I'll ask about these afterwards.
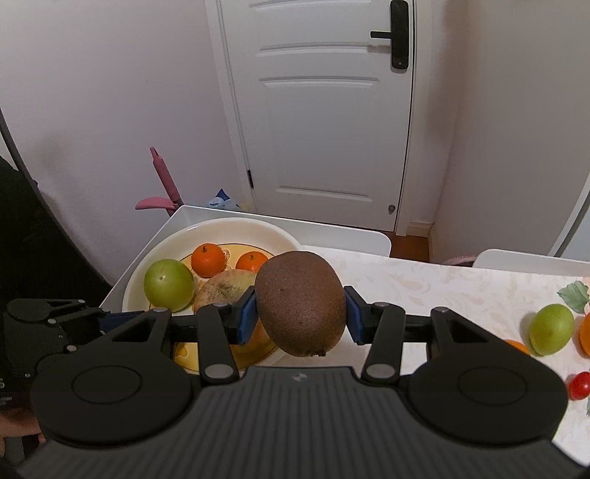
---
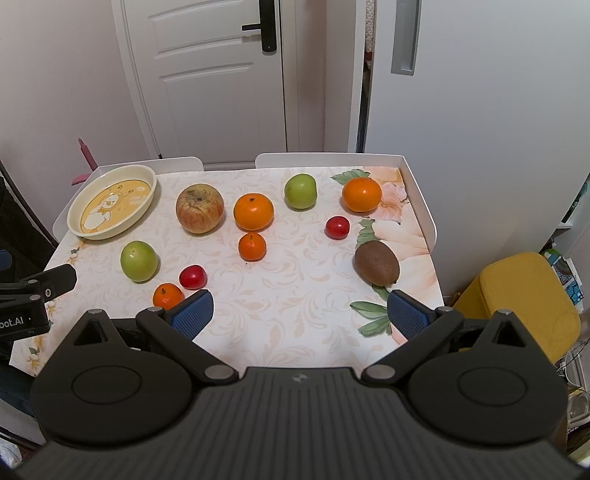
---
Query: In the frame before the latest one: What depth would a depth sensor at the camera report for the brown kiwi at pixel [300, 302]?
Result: 11.2 cm
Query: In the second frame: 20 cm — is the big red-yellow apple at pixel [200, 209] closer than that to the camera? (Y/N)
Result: N
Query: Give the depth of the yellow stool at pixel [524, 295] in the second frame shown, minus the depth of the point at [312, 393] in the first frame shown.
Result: 59.1 cm
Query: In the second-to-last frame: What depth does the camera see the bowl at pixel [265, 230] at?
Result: 31.6 cm
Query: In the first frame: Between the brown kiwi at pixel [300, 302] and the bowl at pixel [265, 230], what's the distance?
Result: 20.9 cm
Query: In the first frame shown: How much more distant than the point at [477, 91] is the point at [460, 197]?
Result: 21.0 cm
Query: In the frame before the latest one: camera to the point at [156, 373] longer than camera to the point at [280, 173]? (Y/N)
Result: N
